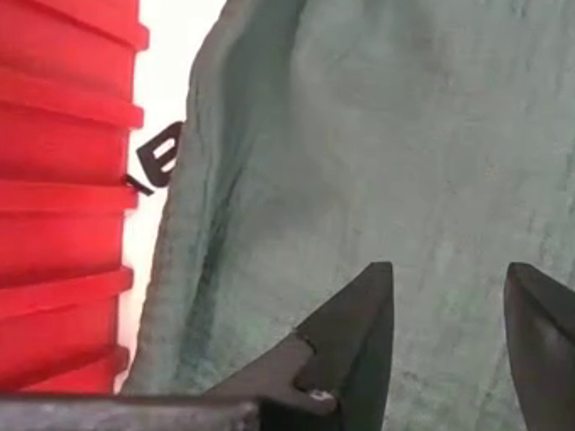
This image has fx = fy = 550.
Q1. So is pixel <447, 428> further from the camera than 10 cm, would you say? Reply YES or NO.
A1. YES

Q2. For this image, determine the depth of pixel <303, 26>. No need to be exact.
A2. 20 cm

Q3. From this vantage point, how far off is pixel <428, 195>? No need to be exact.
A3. 18 cm

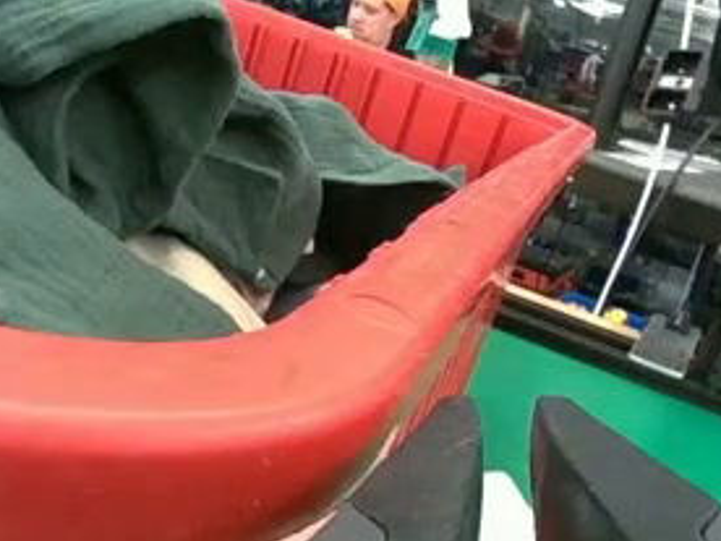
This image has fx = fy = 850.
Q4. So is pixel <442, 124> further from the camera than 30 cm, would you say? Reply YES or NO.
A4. YES

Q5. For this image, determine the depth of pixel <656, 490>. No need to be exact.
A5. 8 cm

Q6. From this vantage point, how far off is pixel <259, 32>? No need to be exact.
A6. 62 cm

